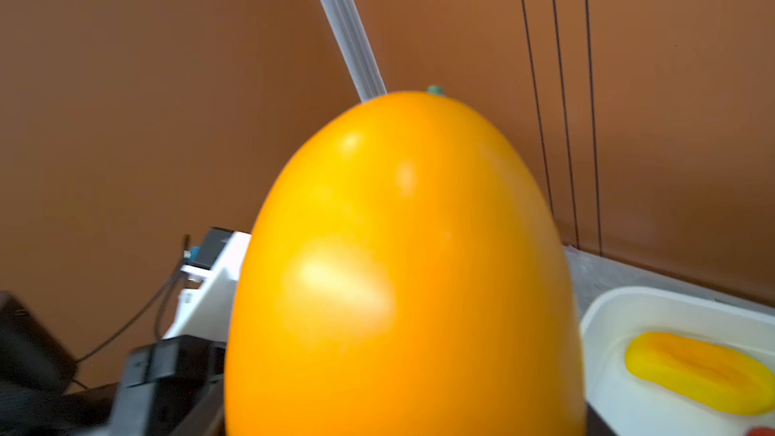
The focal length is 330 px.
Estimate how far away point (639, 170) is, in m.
0.447
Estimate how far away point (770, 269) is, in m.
0.407
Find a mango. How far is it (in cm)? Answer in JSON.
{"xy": [705, 371], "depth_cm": 34.8}
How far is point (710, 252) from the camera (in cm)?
44.4
